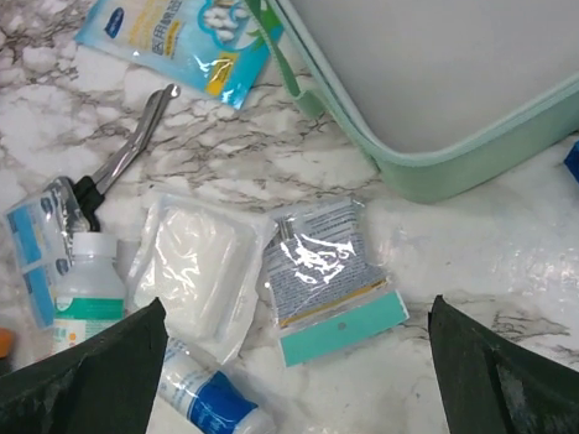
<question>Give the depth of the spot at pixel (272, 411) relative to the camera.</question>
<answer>0.30 m.</answer>
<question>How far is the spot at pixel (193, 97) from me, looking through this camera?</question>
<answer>0.37 m.</answer>
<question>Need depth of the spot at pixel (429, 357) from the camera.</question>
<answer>0.28 m.</answer>
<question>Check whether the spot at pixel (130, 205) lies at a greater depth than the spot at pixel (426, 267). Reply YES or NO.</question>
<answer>YES.</answer>
